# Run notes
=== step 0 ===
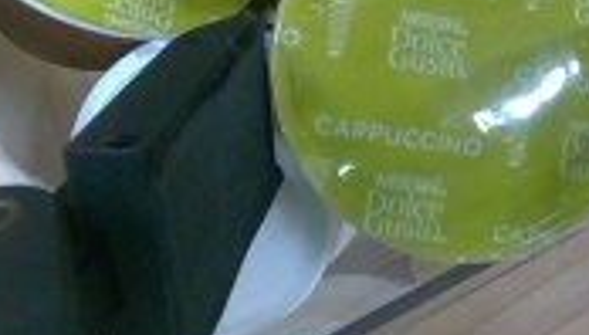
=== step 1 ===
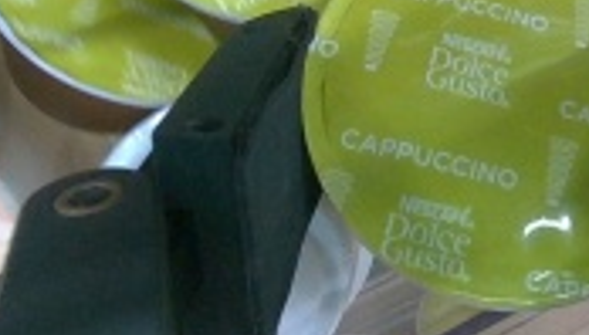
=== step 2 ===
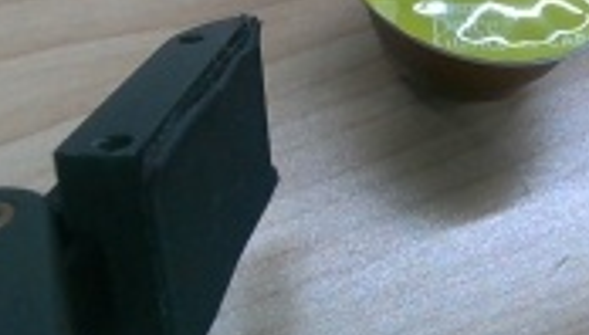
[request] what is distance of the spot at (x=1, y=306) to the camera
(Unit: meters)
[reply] 0.066
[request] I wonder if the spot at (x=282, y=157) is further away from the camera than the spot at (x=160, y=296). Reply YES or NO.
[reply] YES
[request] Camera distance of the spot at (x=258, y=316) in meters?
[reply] 0.129
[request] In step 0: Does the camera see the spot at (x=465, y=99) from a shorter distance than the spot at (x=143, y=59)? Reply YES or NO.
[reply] YES
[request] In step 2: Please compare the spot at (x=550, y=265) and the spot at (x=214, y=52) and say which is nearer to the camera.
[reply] spot at (x=214, y=52)
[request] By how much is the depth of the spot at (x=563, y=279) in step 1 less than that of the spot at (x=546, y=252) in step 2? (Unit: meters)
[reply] 0.052
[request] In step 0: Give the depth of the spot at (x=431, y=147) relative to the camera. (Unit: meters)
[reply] 0.096
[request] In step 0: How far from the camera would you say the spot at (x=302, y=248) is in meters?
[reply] 0.103
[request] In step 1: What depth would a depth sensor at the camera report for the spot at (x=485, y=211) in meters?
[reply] 0.078
